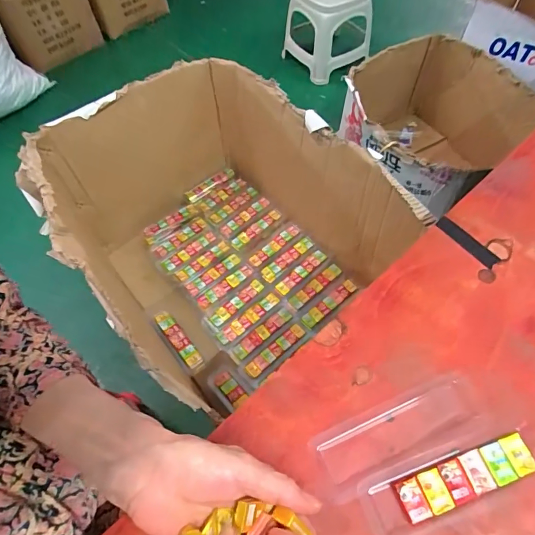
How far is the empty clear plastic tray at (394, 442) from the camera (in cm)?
28.8
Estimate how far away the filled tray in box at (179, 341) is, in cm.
69.5
